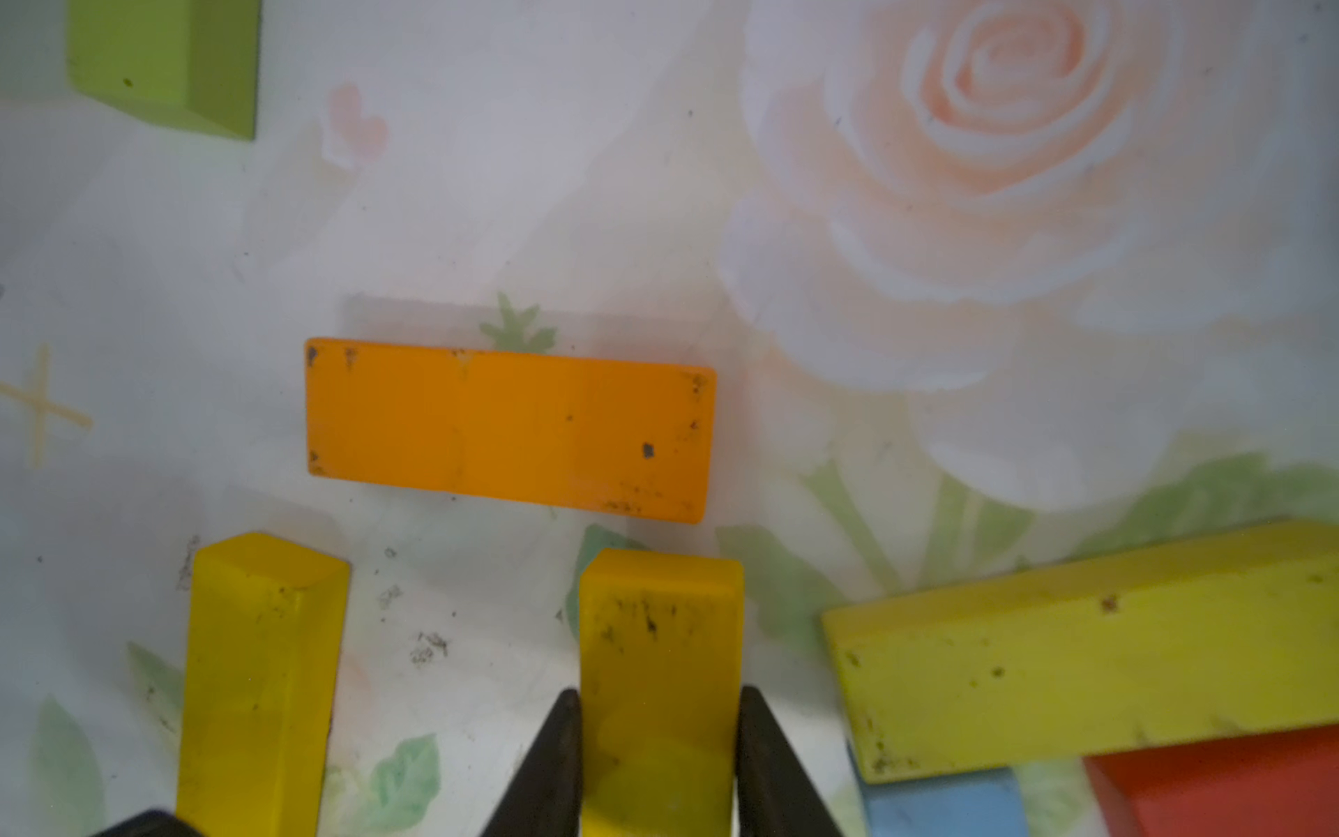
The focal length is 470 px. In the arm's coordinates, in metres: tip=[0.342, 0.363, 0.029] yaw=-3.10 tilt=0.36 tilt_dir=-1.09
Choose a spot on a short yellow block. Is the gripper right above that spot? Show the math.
Short yellow block: at (659, 637)
Spot straight below the gripper: (661, 701)
Offset right in the picture ≈ 0.002 m
Offset up in the picture ≈ 0.018 m
Picture right, in the arm's axes = (cos(yaw), sin(yaw)) = (cos(-3.10), sin(-3.10)) = (-0.999, -0.042)
Picture up, in the arm's axes = (-sin(yaw), cos(yaw)) = (0.042, -0.999)
Move = offset right · picture right + offset up · picture up = 0.002 · (-0.999, -0.042) + 0.018 · (0.042, -0.999) = (-0.001, -0.018) m
Goal = tip + move = (0.342, 0.363) + (-0.001, -0.018) = (0.341, 0.345) m
Distance to move = √((-0.001)² + (-0.018)²) = 0.018 m
Lined up (within 0.02 m)? 0.018 < 0.02, so yes
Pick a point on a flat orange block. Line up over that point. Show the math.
Flat orange block: at (508, 428)
Spot straight below the gripper: (661, 701)
Offset right in the picture ≈ -0.032 m
Offset up in the picture ≈ 0.050 m
Picture right, in the arm's axes = (cos(yaw), sin(yaw)) = (cos(-3.10), sin(-3.10)) = (-0.999, -0.042)
Picture up, in the arm's axes = (-sin(yaw), cos(yaw)) = (0.042, -0.999)
Move = offset right · picture right + offset up · picture up = -0.032 · (-0.999, -0.042) + 0.050 · (0.042, -0.999) = (0.034, -0.049) m
Goal = tip + move = (0.342, 0.363) + (0.034, -0.049) = (0.376, 0.314) m
Distance to move = √(0.034² + (-0.049)²) = 0.060 m
Lined up before the move (within 0.02 m)? 0.060 ≥ 0.02, so no
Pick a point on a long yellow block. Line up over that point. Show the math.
Long yellow block: at (259, 674)
Spot straight below the gripper: (661, 701)
Offset right in the picture ≈ -0.096 m
Offset up in the picture ≈ -0.006 m (measured parallel to the ground, though from here the point appears above the landing spot)
Picture right, in the arm's axes = (cos(yaw), sin(yaw)) = (cos(-3.10), sin(-3.10)) = (-0.999, -0.042)
Picture up, in the arm's axes = (-sin(yaw), cos(yaw)) = (0.042, -0.999)
Move = offset right · picture right + offset up · picture up = -0.096 · (-0.999, -0.042) + (-0.006) · (0.042, -0.999) = (0.096, 0.010) m
Goal = tip + move = (0.342, 0.363) + (0.096, 0.010) = (0.438, 0.373) m
Distance to move = √(0.096² + 0.010²) = 0.097 m
Lined up before the move (within 0.02 m)? 0.097 ≥ 0.02, so no
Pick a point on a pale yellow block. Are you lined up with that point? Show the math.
Pale yellow block: at (1086, 637)
Spot straight below the gripper: (661, 701)
Offset right in the picture ≈ 0.077 m
Offset up in the picture ≈ 0.018 m
Picture right, in the arm's axes = (cos(yaw), sin(yaw)) = (cos(-3.10), sin(-3.10)) = (-0.999, -0.042)
Picture up, in the arm's axes = (-sin(yaw), cos(yaw)) = (0.042, -0.999)
Move = offset right · picture right + offset up · picture up = 0.077 · (-0.999, -0.042) + 0.018 · (0.042, -0.999) = (-0.076, -0.021) m
Goal = tip + move = (0.342, 0.363) + (-0.076, -0.021) = (0.266, 0.342) m
Distance to move = √((-0.076)² + (-0.021)²) = 0.079 m
Lined up (within 0.02 m)? 0.079 ≥ 0.02, so no
